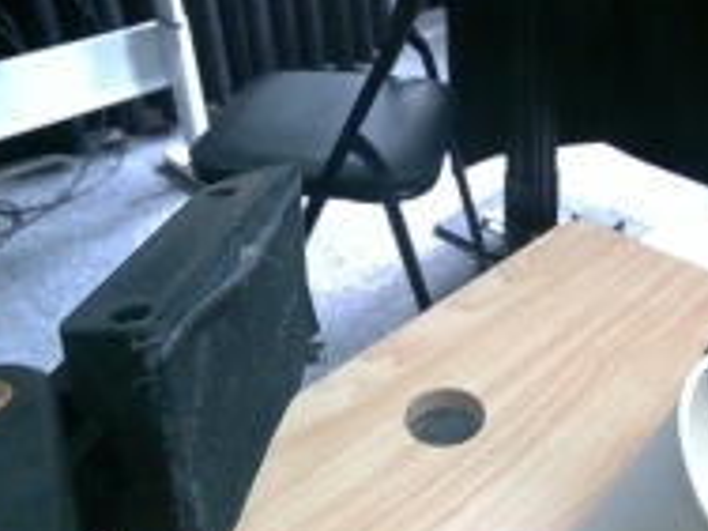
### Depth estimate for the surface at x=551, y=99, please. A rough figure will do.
In camera coordinates, the surface at x=551, y=99 has a depth of 1.6 metres.

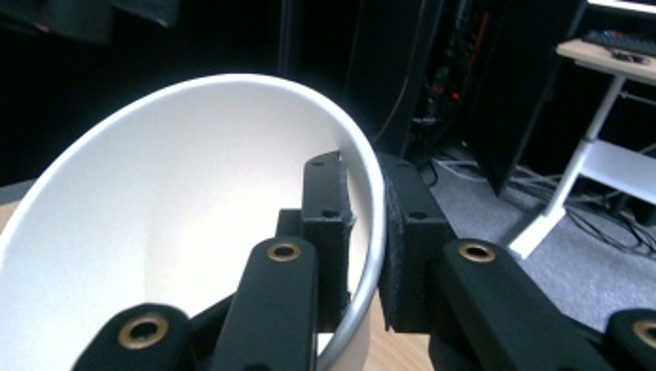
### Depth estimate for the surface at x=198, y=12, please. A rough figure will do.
In camera coordinates, the surface at x=198, y=12 has a depth of 1.4 metres.

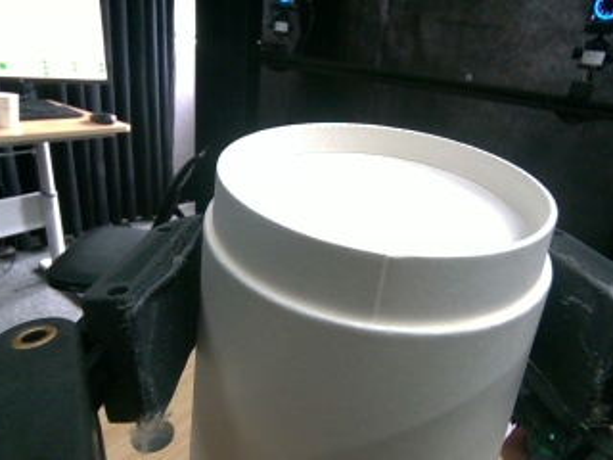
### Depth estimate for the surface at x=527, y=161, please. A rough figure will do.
In camera coordinates, the surface at x=527, y=161 has a depth of 1.1 metres.

